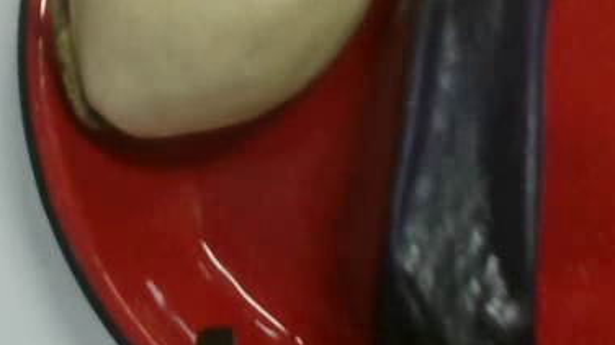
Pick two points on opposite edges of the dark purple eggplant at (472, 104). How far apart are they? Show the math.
True size ≈ 3.2 cm
Opposite edges: (405, 100), (541, 110)
Size in pixels = √((541 − 405)² + (110 − 100)²) = 136 px
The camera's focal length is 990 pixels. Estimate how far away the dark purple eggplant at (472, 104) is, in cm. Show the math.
Depth = focal length × true size / size in pixels = 990 × 3.2 / 136 = 23.3 cm
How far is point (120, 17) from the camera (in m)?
0.228
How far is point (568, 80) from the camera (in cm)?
26.5
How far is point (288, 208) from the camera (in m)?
0.272
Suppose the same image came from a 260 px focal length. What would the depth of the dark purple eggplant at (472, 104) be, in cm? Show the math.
Depth = focal length × true size / size in pixels = 260 × 3.2 / 136 = 6.1 cm
